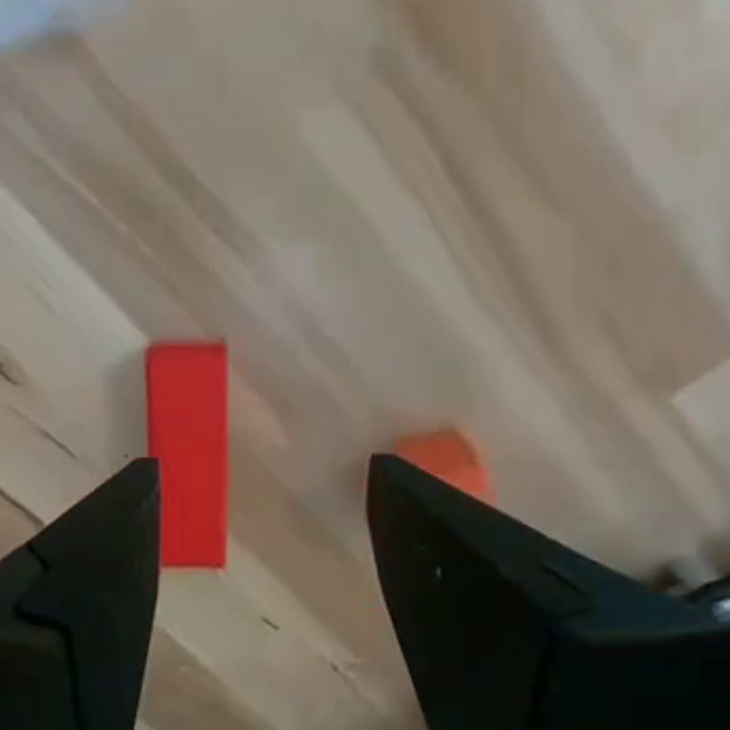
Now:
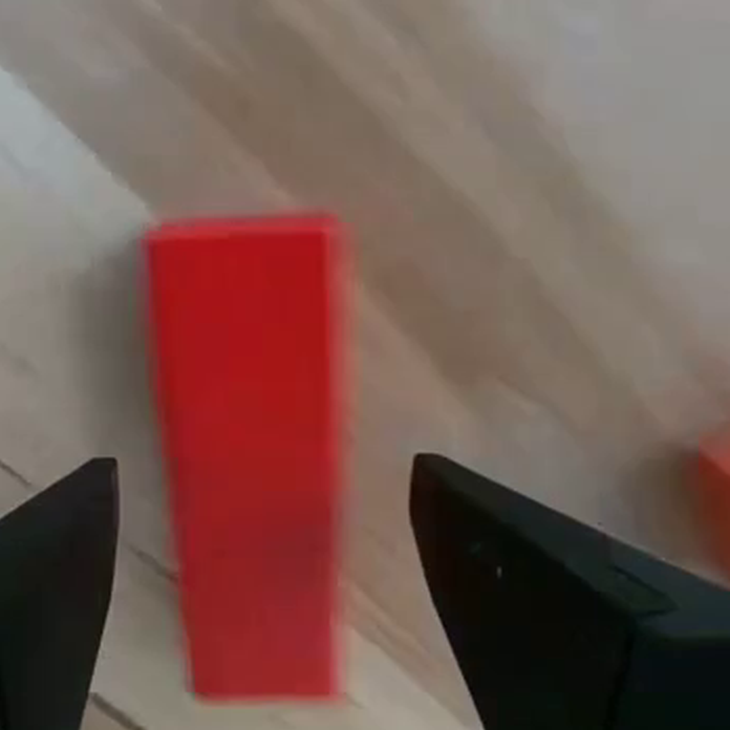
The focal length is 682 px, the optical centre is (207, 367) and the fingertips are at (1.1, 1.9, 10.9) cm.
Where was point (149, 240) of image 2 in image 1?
[148, 353]
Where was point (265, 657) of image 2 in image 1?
[191, 546]
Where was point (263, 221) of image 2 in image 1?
[196, 345]
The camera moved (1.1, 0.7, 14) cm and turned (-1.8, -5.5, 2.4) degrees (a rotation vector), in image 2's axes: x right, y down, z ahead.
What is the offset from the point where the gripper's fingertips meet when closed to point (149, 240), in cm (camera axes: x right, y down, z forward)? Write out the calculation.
Match in image 1: (148, 353)
Lens distortion: small
Without the rotation = (148, 353) rotated by (1.8, 5.5, -2.4) degrees = (213, 333)
Shift in y = 333 - 240 = 93 px
Pixels from centre = 333 - 367 = -34 px
Depth = (focal length * move down - pixels from centre * move ahead) / shift = (682 * 0.7 - (-34) * 14) / 93 = (477.4 - (-476)) / 93 = 953.4 / 93 = 10.3 cm
Right of the camera = (x - centre x) * depth / focal length = (149 - 207) * 10.3 / 682 = -0.9 cm
Down from the camera = (y - centre y) * depth / focal length = (240 - 367) * 10.3 / 682 = -1.9 cm
Offset = (right, down, depth) - fingertips = (-0.9, -1.9, 10.3) - (1.1, 1.9, 10.9) = (-2.0, -3.8, -0.6) cm
If I closed now, would that point be between the fingertips? no
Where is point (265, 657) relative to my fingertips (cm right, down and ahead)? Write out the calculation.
Match in image 1: (191, 546)
Lens distortion: small
Without the rotation = (191, 546) rotated by (1.8, 5.5, -2.4) degrees = (263, 523)
Shift in y = 523 - 657 = -134 px
Pixels from centre = 523 - 367 = 156 px
Depth = (focal length * move down - pixels from centre * move ahead) / shift = (682 * 0.7 - 156 * 14) / (-134) = (477.4 - 2184) / (-134) = -1706.6 / (-134) = 12.7 cm
Right of the camera = (x - centre x) * depth / focal length = (265 - 207) * 12.7 / 682 = 1.1 cm
Down from the camera = (y - centre y) * depth / focal length = (657 - 367) * 12.7 / 682 = 5.4 cm
Offset = (right, down, depth) - fingertips = (1.1, 5.4, 12.7) - (1.1, 1.9, 10.9) = (0.0, 3.5, 1.8) cm
If I closed now, would that point be between the fingertips? no
